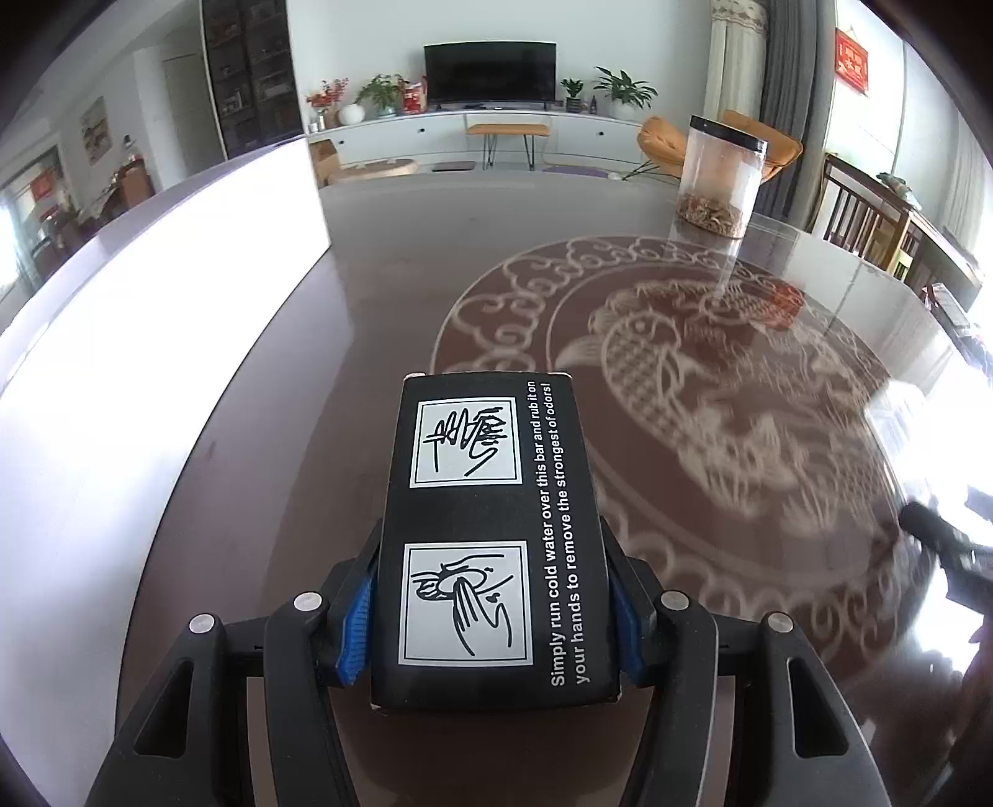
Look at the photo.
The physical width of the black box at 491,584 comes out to 5.5 cm.
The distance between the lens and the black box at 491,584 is 8.4 cm.
